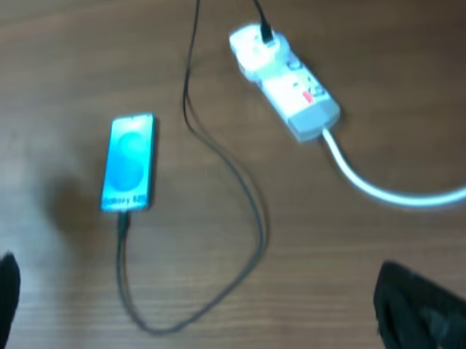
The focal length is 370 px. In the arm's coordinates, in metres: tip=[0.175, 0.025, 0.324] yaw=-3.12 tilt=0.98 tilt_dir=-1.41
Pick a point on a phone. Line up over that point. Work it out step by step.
Phone: at (130, 148)
Spot straight below the gripper: (265, 340)
Gap right in the picture ≈ -0.169 m
Gap up in the picture ≈ 0.243 m
Picture right, in the arm's axes = (cos(yaw), sin(yaw)) = (cos(-3.12), sin(-3.12)) = (-1.000, -0.022)
Picture up, in the arm's axes = (-sin(yaw), cos(yaw)) = (0.022, -1.000)
Move = gap right × picture right + gap up × picture up = -0.169 × (-1.000, -0.022) + 0.243 × (0.022, -1.000) = (0.174, -0.239) m
New position = tip + move = (0.175, 0.025) + (0.174, -0.239) = (0.349, -0.214) m
Length of the move = √(0.174² + (-0.239)²) = 0.296 m
Lined up before the move (within 0.02 m)? 0.296 ≥ 0.02, so no
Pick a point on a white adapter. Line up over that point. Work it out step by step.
White adapter: at (273, 69)
Spot straight below the gripper: (265, 340)
Gap right in the picture ≈ 0.040 m
Gap up in the picture ≈ 0.329 m
Picture right, in the arm's axes = (cos(yaw), sin(yaw)) = (cos(-3.12), sin(-3.12)) = (-1.000, -0.022)
Picture up, in the arm's axes = (-sin(yaw), cos(yaw)) = (0.022, -1.000)
Move = gap right × picture right + gap up × picture up = 0.040 × (-1.000, -0.022) + 0.329 × (0.022, -1.000) = (-0.033, -0.330) m
New position = tip + move = (0.175, 0.025) + (-0.033, -0.330) = (0.142, -0.305) m
Length of the move = √((-0.033)² + (-0.330)²) = 0.332 m
Lined up before the move (within 0.02 m)? 0.332 ≥ 0.02, so no
